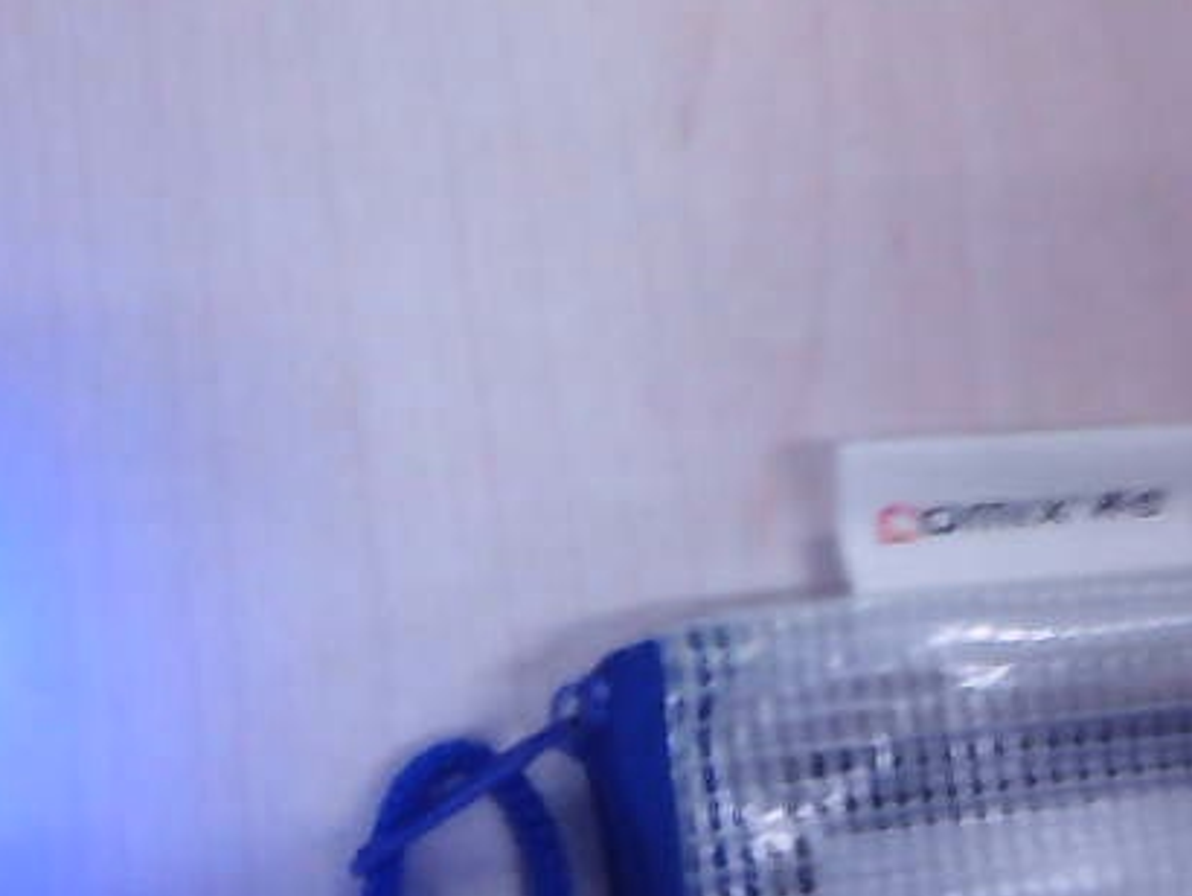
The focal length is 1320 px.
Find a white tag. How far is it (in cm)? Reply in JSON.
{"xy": [963, 510], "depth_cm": 14.6}
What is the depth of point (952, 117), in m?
0.16
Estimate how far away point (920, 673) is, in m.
0.14
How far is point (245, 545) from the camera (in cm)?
14.5
